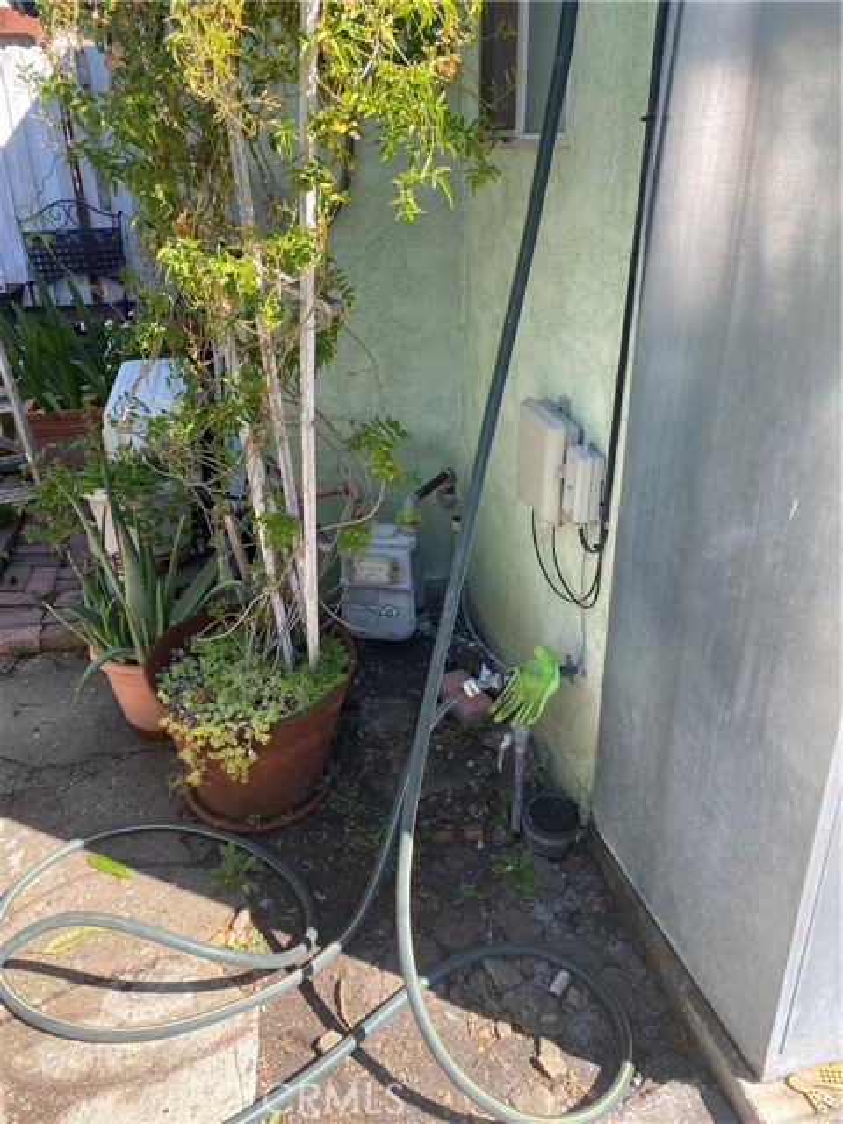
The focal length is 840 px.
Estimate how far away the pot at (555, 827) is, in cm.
186.4
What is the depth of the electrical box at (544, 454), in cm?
189.0
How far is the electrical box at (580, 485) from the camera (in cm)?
170.2
